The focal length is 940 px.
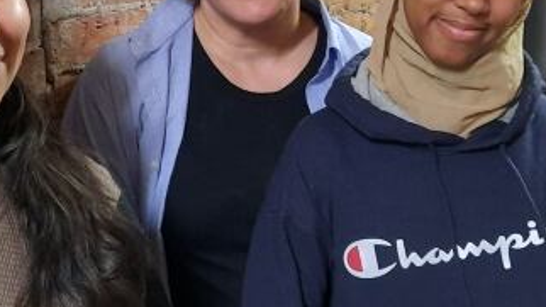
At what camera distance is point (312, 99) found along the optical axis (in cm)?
140

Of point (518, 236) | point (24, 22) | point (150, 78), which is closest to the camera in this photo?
point (24, 22)

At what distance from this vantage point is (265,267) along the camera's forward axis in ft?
3.77

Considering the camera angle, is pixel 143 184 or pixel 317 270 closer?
pixel 317 270

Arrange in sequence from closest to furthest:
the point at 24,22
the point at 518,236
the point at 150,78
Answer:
the point at 24,22 → the point at 518,236 → the point at 150,78

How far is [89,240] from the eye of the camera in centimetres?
107

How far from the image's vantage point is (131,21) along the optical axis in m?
1.55

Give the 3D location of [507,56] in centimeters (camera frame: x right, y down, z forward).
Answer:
(30, -12, 121)

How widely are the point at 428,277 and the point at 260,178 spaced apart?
31cm

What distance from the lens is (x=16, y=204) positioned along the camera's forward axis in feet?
3.48

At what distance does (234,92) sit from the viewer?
4.55ft

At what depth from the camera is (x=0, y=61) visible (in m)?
0.95

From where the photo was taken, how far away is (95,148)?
53.5 inches

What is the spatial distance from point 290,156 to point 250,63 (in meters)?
0.27

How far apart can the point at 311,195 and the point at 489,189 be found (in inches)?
8.5

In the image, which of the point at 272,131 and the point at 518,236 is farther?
the point at 272,131

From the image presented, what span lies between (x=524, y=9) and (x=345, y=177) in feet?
1.04

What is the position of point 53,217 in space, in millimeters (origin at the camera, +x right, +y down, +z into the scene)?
(-250, 73, 1061)

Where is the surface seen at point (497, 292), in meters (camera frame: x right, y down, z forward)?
(0.26, 0.16, 1.15)

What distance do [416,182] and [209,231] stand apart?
13.4 inches

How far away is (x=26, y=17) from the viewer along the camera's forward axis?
988 mm

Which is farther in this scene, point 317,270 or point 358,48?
point 358,48

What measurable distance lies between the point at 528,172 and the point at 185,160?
474mm
